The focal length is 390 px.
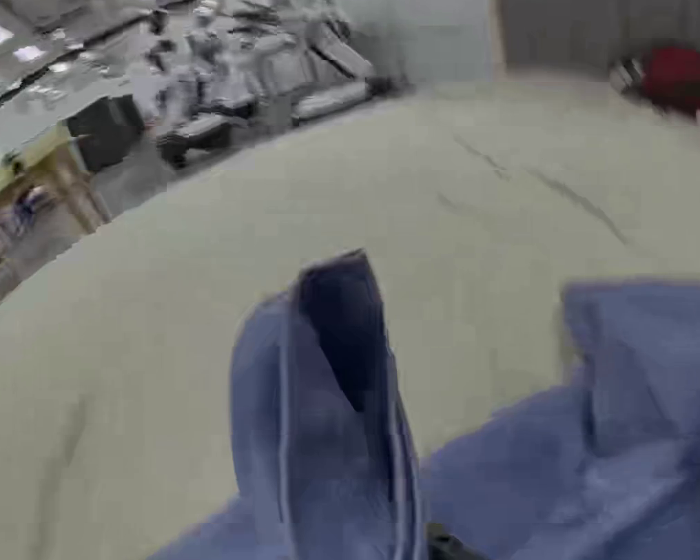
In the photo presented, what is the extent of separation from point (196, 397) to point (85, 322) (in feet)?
1.03

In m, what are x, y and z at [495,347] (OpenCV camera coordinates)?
(0.090, 0.040, 0.228)

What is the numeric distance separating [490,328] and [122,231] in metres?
0.80

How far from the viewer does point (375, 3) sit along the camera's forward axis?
9.212 ft

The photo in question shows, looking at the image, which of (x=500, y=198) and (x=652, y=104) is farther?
(x=652, y=104)

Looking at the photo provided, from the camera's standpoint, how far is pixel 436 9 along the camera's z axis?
2.43 meters

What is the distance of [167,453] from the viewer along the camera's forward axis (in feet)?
0.76

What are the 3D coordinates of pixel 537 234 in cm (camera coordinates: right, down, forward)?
(16.2, -4.4, 31.7)

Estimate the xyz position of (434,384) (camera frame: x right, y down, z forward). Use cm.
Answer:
(4.9, 6.0, 21.8)

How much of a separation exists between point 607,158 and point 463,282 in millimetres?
321

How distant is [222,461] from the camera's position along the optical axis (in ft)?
0.70

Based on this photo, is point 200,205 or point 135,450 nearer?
point 135,450

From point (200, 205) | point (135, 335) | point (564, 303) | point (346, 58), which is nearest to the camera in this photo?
point (564, 303)

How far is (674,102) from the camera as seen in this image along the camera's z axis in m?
0.54

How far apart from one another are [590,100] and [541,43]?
15.94 inches

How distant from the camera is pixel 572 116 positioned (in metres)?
0.59

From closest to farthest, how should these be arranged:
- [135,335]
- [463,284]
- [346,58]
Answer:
[463,284] → [135,335] → [346,58]

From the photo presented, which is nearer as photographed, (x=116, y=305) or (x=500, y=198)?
(x=500, y=198)

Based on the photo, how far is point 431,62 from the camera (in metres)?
2.80

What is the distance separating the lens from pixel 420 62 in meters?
2.88

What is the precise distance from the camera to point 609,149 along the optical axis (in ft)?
1.46

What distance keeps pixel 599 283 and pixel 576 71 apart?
0.95m

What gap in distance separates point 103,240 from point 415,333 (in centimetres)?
79.2
